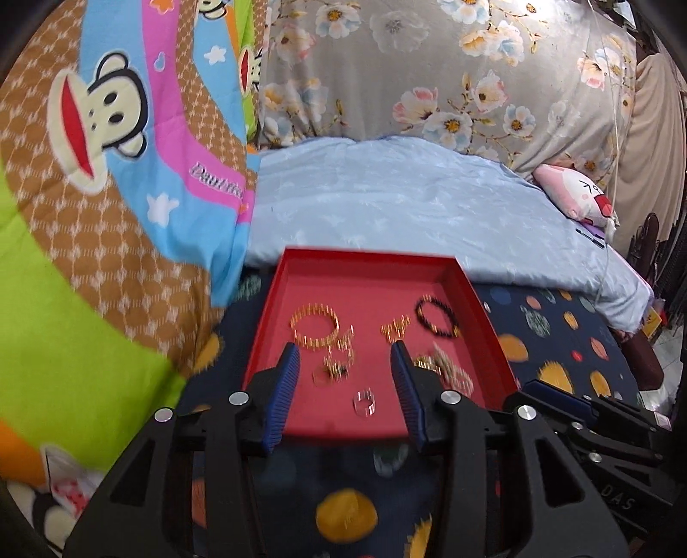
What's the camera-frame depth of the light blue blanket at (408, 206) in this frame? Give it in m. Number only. 0.531
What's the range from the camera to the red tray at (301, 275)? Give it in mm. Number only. 367
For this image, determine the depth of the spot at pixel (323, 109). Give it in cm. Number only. 89.6
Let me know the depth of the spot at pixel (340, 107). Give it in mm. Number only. 893
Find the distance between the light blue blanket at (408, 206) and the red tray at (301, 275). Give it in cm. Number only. 29.5
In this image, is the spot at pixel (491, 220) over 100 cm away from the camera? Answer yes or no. No.
